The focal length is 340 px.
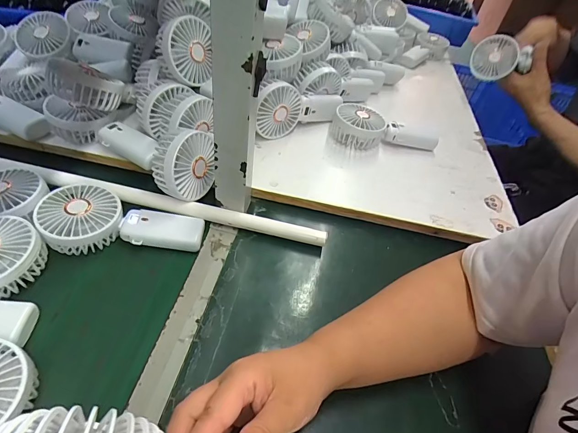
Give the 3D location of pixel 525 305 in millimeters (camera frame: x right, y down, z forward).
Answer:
(192, 72, 278)

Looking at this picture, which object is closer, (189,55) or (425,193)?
(189,55)

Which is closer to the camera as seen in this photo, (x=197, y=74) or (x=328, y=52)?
(x=197, y=74)

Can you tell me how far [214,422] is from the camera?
21.1 centimetres

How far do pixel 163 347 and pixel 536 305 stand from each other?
0.33 m

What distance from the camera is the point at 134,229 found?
1.320 feet

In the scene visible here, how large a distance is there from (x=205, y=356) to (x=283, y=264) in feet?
0.45

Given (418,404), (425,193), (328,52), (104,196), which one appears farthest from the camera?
(328,52)

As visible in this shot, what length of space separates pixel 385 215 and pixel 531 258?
21.3cm

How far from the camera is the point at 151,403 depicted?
29.9 centimetres

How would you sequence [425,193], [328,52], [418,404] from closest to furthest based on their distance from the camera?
[418,404], [425,193], [328,52]

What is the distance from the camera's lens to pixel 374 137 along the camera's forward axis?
0.55m

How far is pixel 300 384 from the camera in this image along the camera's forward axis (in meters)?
0.25

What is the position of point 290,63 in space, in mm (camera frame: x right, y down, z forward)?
(3, -231, 516)

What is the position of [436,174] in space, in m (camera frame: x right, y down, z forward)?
(0.240, -0.069, 0.555)

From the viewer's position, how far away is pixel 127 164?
1.574 ft

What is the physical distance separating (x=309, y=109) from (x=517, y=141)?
985 millimetres

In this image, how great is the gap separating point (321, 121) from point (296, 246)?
26.2 centimetres

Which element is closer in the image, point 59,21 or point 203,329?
point 203,329

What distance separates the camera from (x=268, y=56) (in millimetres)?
513

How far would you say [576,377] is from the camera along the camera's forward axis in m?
0.22

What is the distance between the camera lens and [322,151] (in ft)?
1.81

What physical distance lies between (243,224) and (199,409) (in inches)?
9.36
